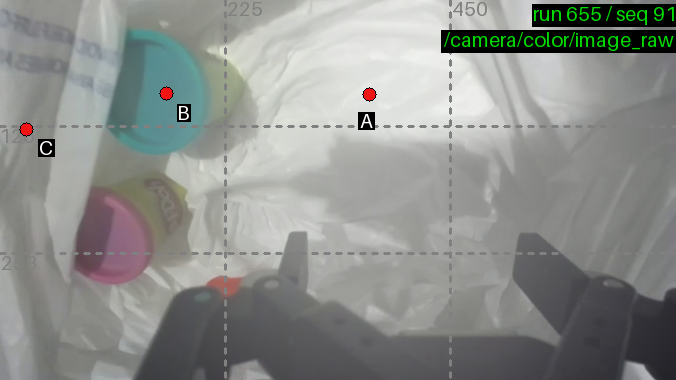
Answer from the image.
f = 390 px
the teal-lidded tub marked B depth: 15.8 cm
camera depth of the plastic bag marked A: 19.0 cm
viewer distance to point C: 14.3 cm
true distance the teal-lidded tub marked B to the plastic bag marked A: 9.1 cm
